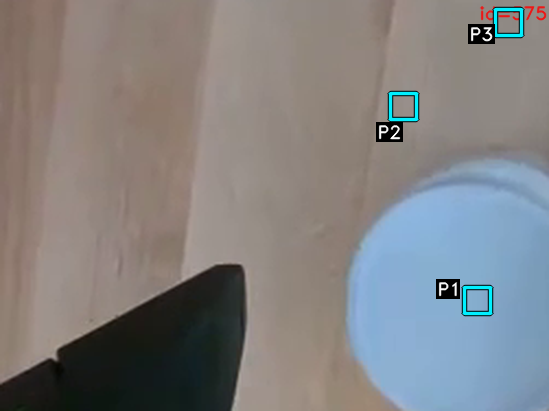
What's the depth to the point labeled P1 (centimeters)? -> 9.5cm
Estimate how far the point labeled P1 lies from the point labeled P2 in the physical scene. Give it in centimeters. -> 8.1cm
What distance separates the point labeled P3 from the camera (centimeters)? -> 15.6cm
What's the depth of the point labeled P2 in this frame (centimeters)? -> 16.7cm
